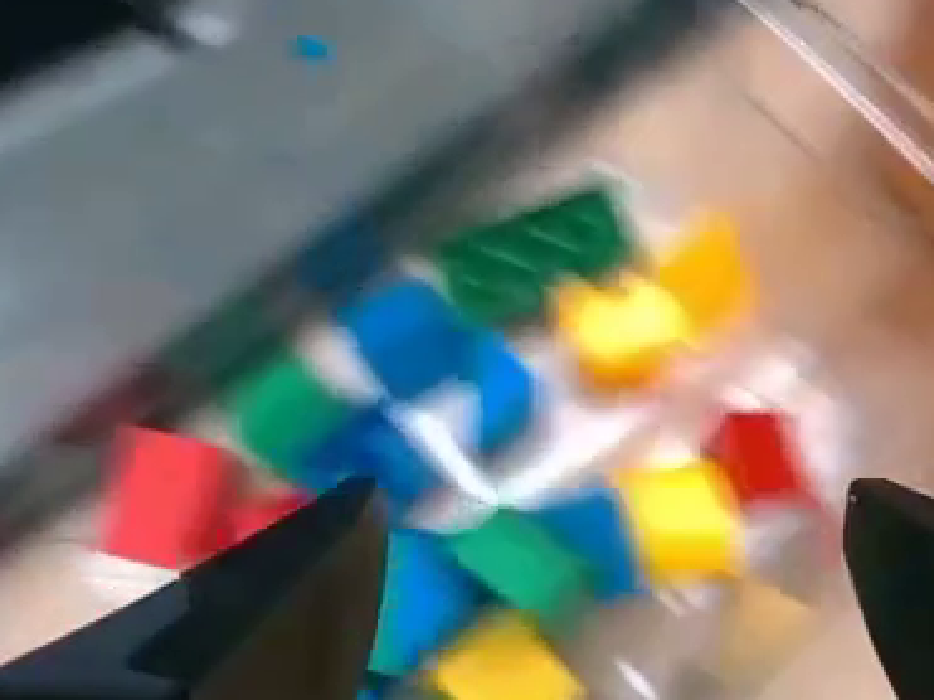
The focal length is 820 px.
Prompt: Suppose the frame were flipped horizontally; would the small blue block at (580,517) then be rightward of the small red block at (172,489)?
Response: No.

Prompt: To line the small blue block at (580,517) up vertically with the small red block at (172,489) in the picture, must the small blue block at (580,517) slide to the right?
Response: No.

